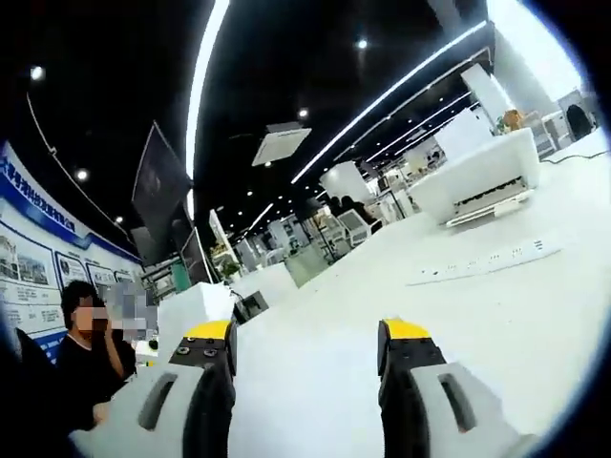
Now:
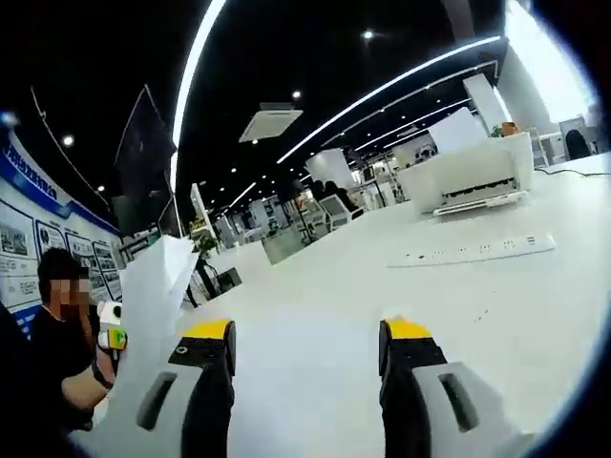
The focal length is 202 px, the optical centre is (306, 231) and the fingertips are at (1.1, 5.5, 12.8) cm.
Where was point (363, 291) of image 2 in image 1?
[384, 310]
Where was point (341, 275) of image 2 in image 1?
[364, 294]
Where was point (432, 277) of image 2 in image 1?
[447, 292]
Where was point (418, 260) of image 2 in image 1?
[433, 276]
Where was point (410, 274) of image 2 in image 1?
[426, 290]
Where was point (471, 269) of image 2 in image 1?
[481, 281]
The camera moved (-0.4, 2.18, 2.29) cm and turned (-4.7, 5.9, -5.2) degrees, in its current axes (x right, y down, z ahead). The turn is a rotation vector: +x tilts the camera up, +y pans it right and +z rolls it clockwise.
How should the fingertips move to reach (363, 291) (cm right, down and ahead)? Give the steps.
In image 1: (384, 310)
Lens distortion: too large to triangulate
Depth by eye ≈ 28.3 cm
Right of the camera ≈ 8.5 cm
Down from the camera ≈ 8.9 cm
Offset = (right, down, depth) - fingertips = (8.5, 8.9, 28.3) - (1.1, 5.5, 12.8) = (7.4, 3.4, 15.5) cm
Between the fingers? no
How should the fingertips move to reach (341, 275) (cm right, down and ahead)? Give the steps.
In image 1: (364, 294)
Lens distortion: small
Corrected for the turn = (364, 294) rotated by (4.7, -5.9, 5.2) degrees = (336, 279)
Shift in x = 336 - 341 = -5 px, too small to triangulate
Depth by eye ≈ 38.1 cm
Right of the camera ≈ 6.8 cm
Down from the camera ≈ 8.5 cm
Offset = (right, down, depth) - fingertips = (6.8, 8.5, 38.1) - (1.1, 5.5, 12.8) = (5.7, 3.0, 25.3) cm
Between the fingers? no
